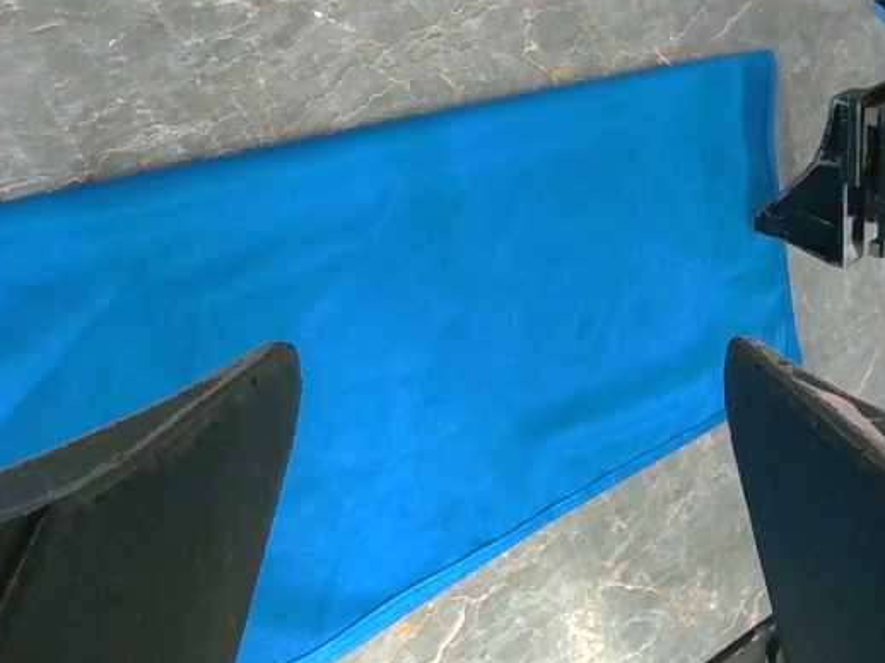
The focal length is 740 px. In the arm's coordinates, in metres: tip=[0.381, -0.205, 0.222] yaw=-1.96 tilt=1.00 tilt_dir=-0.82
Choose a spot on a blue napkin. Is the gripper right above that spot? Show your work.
Blue napkin: pixel (508, 267)
Spot straight below the gripper: (253, 298)
Gap right in the picture ~ 0.132 m
Gap up in the picture ~ 0.012 m
Picture right, in the arm's axes = (cos(yaw), sin(yaw)) = (cos(-1.96), sin(-1.96)) = (-0.379, -0.925)
Picture up, in the arm's axes = (-sin(yaw), cos(yaw)) = (0.925, -0.379)
Move = gap right * picture right + gap up * picture up = 0.132 * (-0.379, -0.925) + 0.012 * (0.925, -0.379) = (-0.039, -0.127) m
New position = tip + move = (0.381, -0.205) + (-0.039, -0.127) = (0.342, -0.332) m
Length of the move = sqrt((-0.039)**2 + (-0.127)**2) = 0.133 m
Lined up (within 0.02 m)? 0.133 >= 0.02, so no
